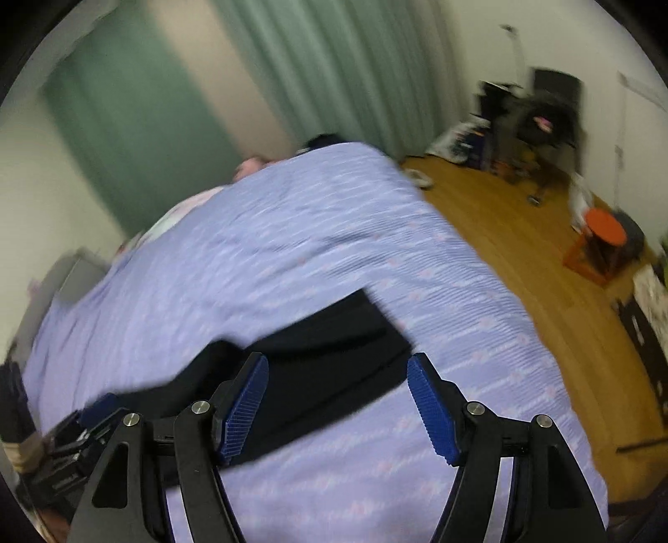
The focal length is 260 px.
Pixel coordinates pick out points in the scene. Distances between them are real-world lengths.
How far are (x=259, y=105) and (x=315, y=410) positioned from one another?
1869 millimetres

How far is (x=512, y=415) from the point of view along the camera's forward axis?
0.248 metres

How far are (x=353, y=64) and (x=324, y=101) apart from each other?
0.365m

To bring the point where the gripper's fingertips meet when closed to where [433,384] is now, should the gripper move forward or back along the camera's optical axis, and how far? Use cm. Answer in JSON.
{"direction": "back", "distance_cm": 4.1}

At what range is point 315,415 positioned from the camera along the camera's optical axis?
1.089ft

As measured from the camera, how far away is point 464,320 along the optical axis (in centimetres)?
36.4

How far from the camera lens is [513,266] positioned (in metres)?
0.970

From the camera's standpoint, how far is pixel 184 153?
154.4 centimetres

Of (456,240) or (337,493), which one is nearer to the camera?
(337,493)

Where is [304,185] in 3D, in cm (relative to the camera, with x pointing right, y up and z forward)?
(-11.4, 35.1, 84.4)

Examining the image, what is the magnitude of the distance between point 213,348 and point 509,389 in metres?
0.461

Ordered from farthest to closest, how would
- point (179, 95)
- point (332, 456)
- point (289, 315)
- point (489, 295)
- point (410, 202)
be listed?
point (179, 95) > point (410, 202) > point (289, 315) > point (489, 295) > point (332, 456)

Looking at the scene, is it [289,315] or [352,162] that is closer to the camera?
[289,315]

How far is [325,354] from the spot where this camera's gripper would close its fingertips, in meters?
0.272

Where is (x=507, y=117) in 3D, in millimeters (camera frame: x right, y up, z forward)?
(999, 995, 1020)

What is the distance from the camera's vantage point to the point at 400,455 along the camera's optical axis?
26.6 centimetres

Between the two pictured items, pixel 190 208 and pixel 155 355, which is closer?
pixel 155 355

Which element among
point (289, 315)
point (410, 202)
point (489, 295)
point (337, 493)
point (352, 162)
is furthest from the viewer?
point (352, 162)

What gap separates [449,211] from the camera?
4.413 ft

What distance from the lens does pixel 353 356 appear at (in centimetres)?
37.8

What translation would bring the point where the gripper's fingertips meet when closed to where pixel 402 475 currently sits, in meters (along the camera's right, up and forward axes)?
(0.079, -0.196, 0.118)

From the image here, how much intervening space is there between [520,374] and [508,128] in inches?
58.66

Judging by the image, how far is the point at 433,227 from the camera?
537 millimetres

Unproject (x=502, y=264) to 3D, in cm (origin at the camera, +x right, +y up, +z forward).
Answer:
(75.4, 10.0, 100.3)

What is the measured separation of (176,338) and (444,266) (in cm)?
61.2

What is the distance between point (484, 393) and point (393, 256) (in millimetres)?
309

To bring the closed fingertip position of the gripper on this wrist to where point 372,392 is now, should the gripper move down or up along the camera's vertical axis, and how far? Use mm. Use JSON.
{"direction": "down", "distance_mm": 111}
